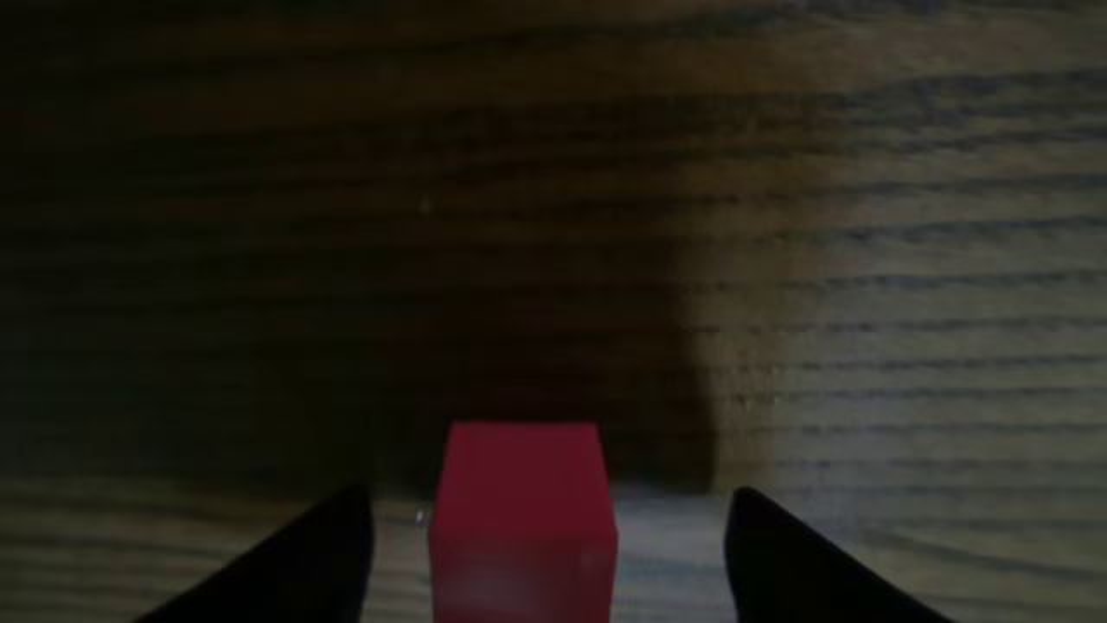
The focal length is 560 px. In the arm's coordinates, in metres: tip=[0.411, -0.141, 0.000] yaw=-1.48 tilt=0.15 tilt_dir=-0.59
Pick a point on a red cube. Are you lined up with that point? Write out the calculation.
Red cube: pixel (524, 502)
Spot straight below the gripper: (541, 485)
Offset right in the picture ≈ -0.003 m
Offset up in the picture ≈ 0.015 m (measured in the arm's xy plane; from this camera angle, the point appears below the landing spot)
Picture right, in the arm's axes = (cos(yaw), sin(yaw)) = (cos(-1.48), sin(-1.48)) = (0.091, -0.996)
Picture up, in the arm's axes = (-sin(yaw), cos(yaw)) = (0.996, 0.091)
Move = offset right × picture right + offset up × picture up = -0.003 × (0.091, -0.996) + 0.015 × (0.996, 0.091) = (0.015, 0.004) m
Goal = tip + move = (0.411, -0.141) + (0.015, 0.004) = (0.426, -0.137) m
Length of the move = √(0.015² + 0.004²) = 0.016 m
Lined up (within 0.02 m)? 0.016 < 0.02, so yes
